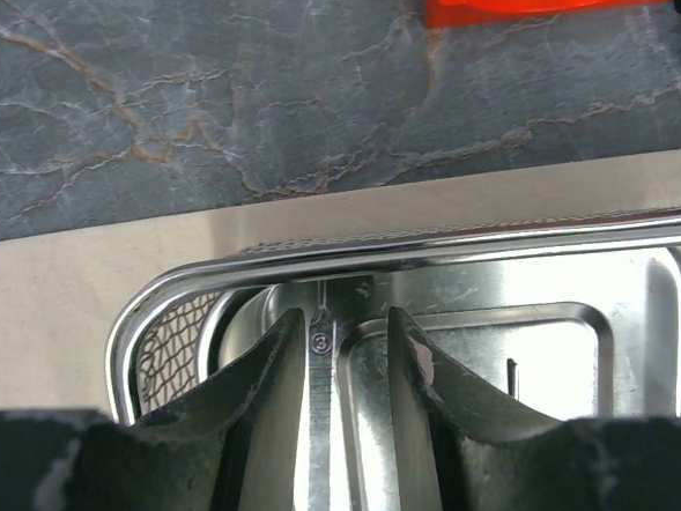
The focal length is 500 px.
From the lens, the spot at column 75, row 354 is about 18.7 cm away.
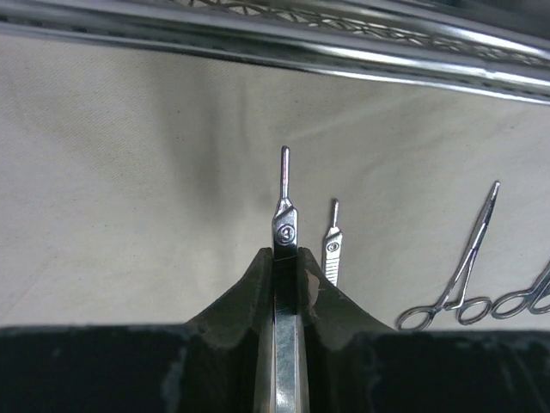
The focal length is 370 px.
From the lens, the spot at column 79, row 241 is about 16.3 cm away.
